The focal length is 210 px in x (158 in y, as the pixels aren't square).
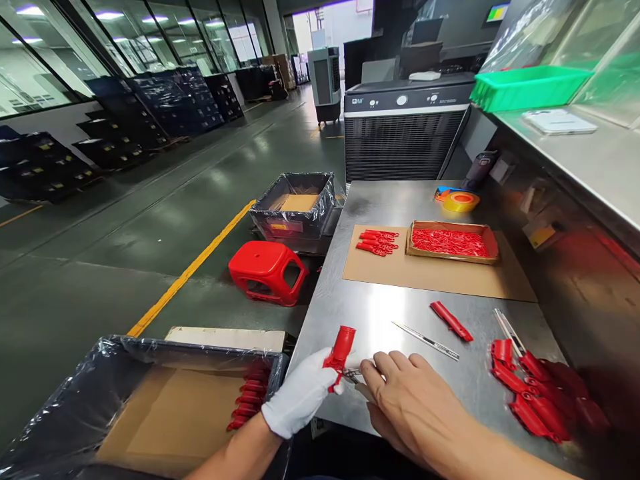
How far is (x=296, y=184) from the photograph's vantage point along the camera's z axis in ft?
4.80

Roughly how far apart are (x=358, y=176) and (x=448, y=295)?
3.990 ft

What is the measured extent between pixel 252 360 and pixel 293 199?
130.9 centimetres

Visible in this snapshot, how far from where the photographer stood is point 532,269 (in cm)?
59.4

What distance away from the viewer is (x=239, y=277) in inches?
47.09

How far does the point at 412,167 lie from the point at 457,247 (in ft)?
3.02

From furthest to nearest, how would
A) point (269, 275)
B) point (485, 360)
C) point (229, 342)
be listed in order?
point (269, 275)
point (229, 342)
point (485, 360)

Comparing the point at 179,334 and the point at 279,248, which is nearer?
the point at 179,334

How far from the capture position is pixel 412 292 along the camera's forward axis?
60.7 cm

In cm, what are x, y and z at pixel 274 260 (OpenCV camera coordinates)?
(-25.2, 15.1, 114.7)

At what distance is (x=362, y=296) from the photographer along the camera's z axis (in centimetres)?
61.3

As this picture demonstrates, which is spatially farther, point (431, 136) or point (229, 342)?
point (431, 136)

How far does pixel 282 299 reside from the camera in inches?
52.90

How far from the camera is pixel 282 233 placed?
4.104 ft

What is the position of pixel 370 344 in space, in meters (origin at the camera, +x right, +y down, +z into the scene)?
(0.122, 0.340, 0.518)

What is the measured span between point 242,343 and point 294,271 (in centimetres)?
64.7

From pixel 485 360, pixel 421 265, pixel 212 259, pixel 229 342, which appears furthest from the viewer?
pixel 212 259

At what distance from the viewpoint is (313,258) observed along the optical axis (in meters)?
1.55

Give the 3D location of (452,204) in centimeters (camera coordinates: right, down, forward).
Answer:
(53.1, -18.8, 86.9)

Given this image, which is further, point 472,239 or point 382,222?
point 382,222

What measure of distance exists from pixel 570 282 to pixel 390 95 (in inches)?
46.60

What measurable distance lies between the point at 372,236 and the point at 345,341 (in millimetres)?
509

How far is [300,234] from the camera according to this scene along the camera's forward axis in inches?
49.42
